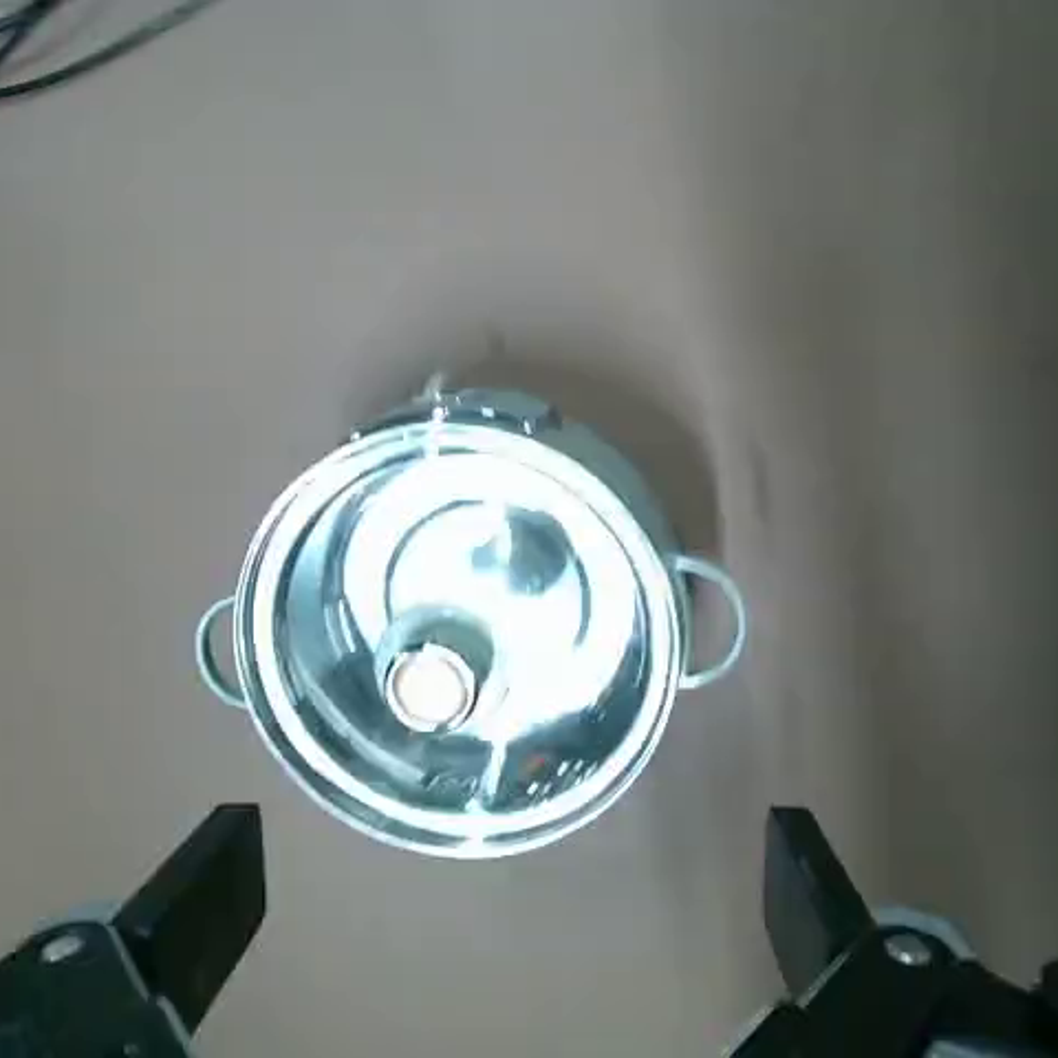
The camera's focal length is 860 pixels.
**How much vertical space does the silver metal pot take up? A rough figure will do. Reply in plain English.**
It's 7 inches tall.

